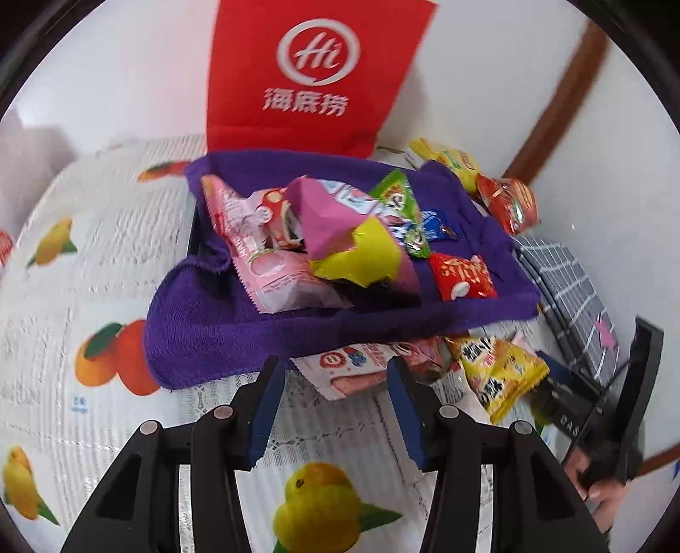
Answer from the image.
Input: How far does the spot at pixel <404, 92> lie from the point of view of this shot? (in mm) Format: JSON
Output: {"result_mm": 336}
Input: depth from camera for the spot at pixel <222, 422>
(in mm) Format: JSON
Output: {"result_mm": 68}
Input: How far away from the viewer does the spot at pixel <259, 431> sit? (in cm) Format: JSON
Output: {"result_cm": 7.3}
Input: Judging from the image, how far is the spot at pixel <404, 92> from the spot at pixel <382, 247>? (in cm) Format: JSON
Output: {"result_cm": 38.9}
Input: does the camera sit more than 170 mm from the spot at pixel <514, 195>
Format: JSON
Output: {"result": true}
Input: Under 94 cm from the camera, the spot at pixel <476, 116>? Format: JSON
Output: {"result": true}
